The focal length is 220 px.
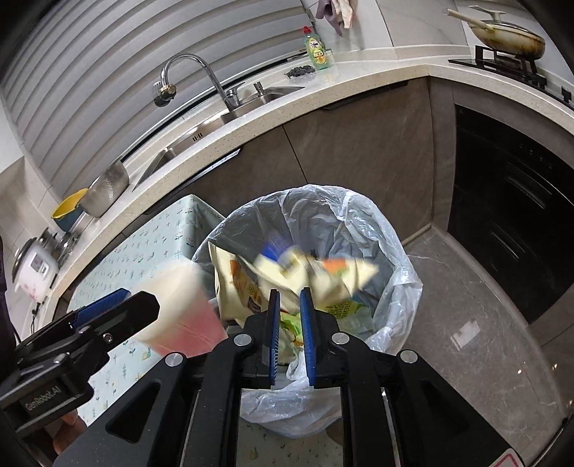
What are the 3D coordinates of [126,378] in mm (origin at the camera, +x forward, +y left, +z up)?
(183, 203, -172)

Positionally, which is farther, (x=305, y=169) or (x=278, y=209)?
(x=305, y=169)

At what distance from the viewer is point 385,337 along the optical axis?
0.144 metres

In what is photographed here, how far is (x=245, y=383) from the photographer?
0.214ft

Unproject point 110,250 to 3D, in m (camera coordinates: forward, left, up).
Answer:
(0.488, 0.511, -0.025)

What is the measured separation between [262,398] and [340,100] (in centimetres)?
57.0

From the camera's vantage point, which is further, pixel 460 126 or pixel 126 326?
pixel 460 126

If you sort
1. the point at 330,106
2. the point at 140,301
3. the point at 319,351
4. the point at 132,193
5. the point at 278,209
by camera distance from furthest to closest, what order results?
the point at 132,193 > the point at 330,106 > the point at 278,209 > the point at 140,301 > the point at 319,351

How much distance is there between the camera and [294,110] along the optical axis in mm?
431

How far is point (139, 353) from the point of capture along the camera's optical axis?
0.669 ft

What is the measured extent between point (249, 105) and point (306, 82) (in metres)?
0.306

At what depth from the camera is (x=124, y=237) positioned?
1.622 ft

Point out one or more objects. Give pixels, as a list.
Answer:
- snack wrapper (315, 269)

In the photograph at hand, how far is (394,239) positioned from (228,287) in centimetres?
17.8

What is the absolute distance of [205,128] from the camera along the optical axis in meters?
0.802

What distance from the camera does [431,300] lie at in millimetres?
752

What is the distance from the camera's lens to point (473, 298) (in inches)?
25.91

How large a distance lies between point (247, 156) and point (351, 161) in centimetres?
28.3
